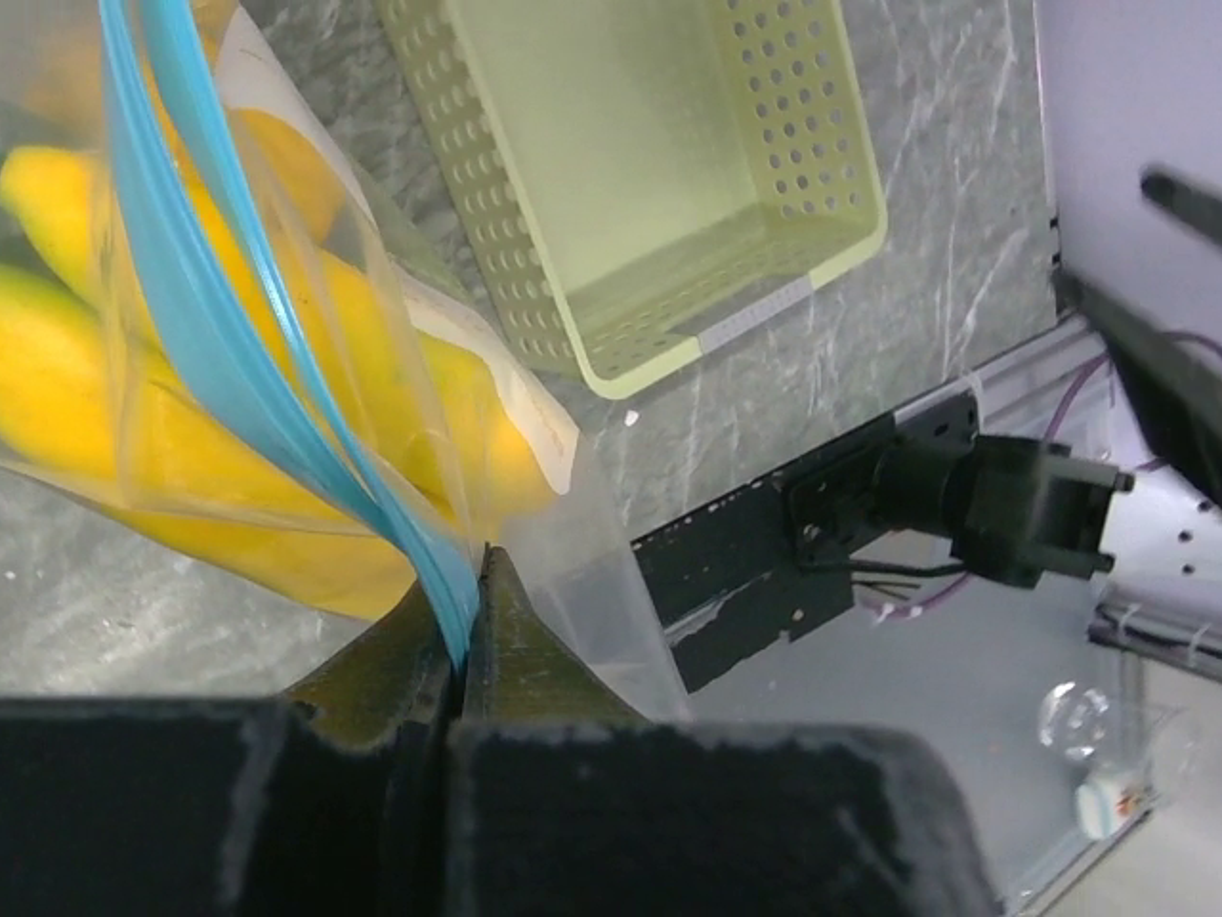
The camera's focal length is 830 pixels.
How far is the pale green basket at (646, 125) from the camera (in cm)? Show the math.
Physical size ~ 21.7 cm
Opposite edges: (461, 214), (851, 58)
Apparent size = sqrt((851 - 461)**2 + (214 - 58)**2) = 420 px
Distance from the camera = focal length * physical size / apparent size = 830 * 21.7 / 420 = 42.9 cm
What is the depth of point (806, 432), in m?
0.556
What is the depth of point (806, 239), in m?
0.471
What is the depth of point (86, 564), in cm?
36.2
